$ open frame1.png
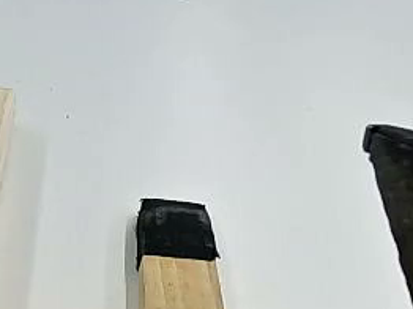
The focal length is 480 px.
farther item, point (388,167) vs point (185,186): Point (185,186).
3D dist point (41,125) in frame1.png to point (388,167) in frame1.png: 0.156 m.
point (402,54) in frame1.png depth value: 0.343 m.
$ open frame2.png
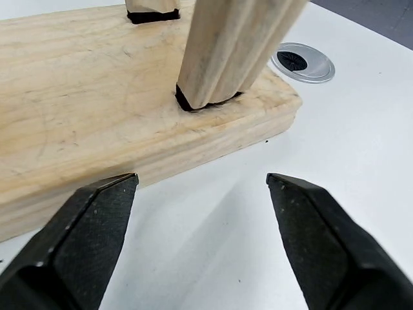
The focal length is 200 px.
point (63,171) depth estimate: 0.086 m.
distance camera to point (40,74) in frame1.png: 0.228 m.
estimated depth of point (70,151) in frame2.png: 0.092 m.
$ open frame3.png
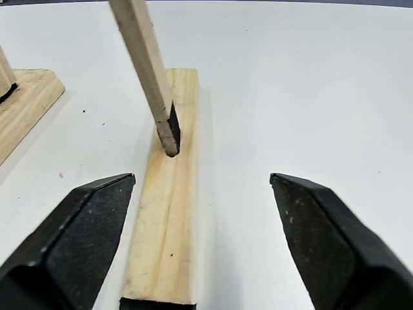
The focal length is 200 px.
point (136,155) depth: 0.171 m.
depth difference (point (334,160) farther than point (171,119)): 0.040 m.
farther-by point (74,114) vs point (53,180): 0.044 m.
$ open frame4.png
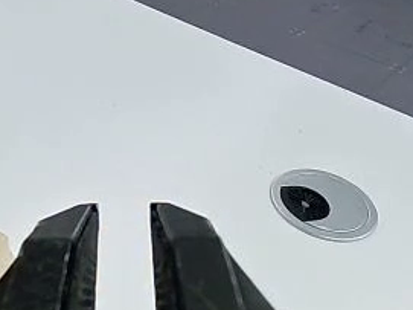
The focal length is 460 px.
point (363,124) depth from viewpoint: 0.362 m.
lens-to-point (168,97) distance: 0.353 m.
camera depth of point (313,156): 0.322 m.
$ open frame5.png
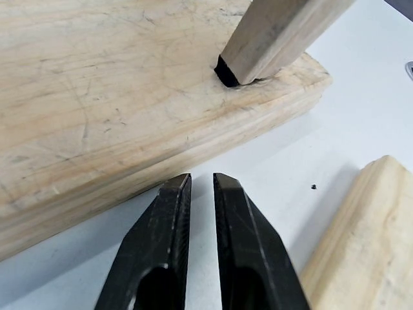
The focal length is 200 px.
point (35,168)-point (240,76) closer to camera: Point (35,168).
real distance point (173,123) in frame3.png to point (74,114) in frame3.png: 0.137 m.
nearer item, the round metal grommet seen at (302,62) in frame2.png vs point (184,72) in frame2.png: Point (184,72) in frame2.png.
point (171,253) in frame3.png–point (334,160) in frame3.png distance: 0.148 m.
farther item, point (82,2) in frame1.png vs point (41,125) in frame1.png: Point (82,2) in frame1.png.
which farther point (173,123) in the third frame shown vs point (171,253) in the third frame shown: Point (173,123) in the third frame shown.
